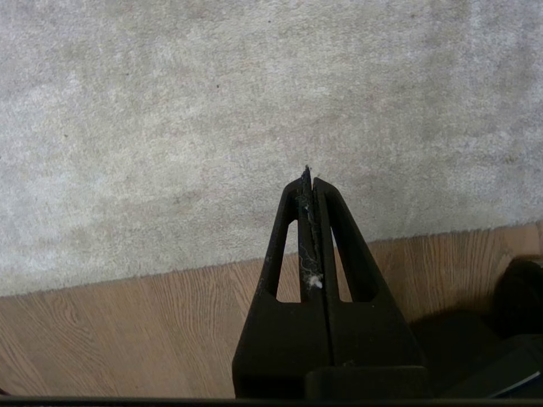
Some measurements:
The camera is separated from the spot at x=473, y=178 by 45 cm.
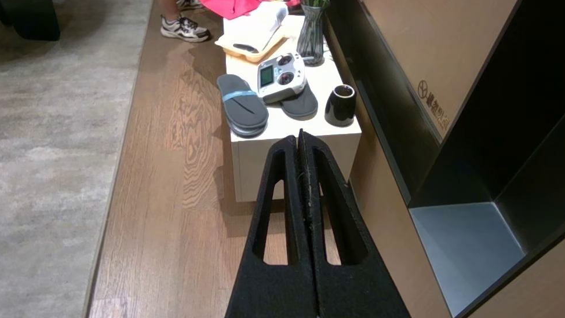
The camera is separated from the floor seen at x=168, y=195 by 138 cm.
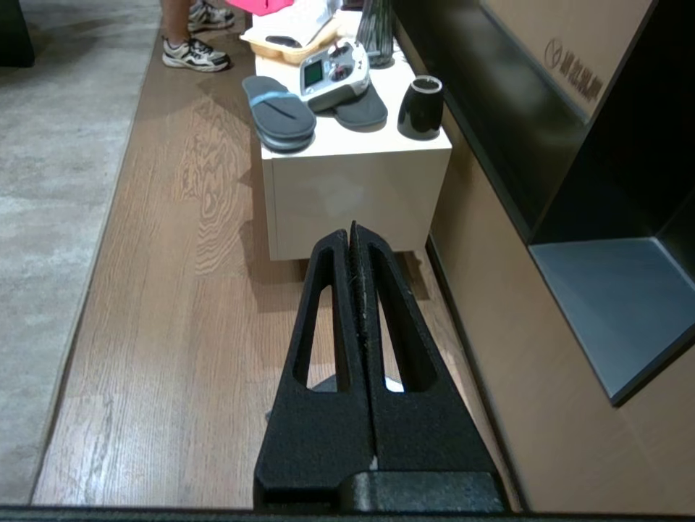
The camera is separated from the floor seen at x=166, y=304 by 111 cm.
